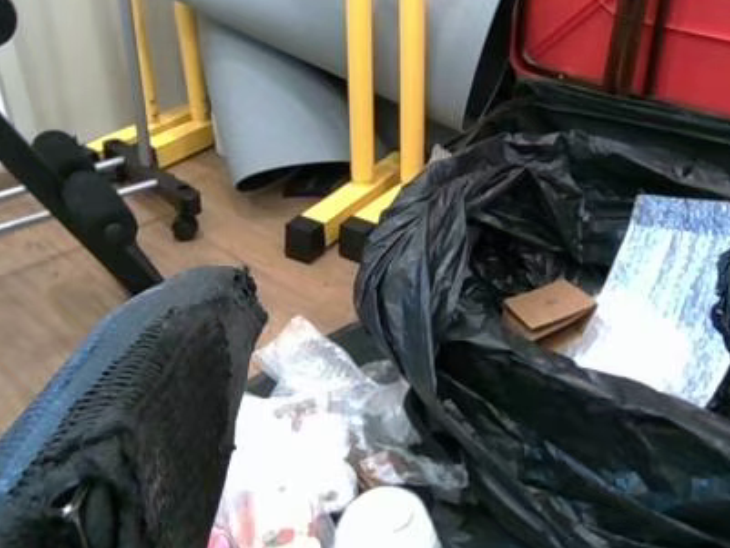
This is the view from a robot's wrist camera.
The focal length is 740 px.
I need to know if the point at (193, 95) is closer than 3 meters to the camera. (Y/N)
Y
Along the camera's depth axis, how much farther is the point at (304, 195) than the point at (698, 175)? [m]
0.57 meters
Which is closer: the point at (432, 141), the point at (410, 461)?
the point at (410, 461)
Camera distance of the point at (317, 202)? [m]
1.36 meters
how far between the point at (432, 141) and the point at (193, 95)
[m]
0.50 meters
From the point at (410, 461), how far is the point at (419, 102)? [m]
0.63 meters
Find the depth of the point at (419, 102). [m]
1.19 meters
Estimate the distance that separates the point at (698, 175) and the point at (317, 202). [m]
0.72 meters
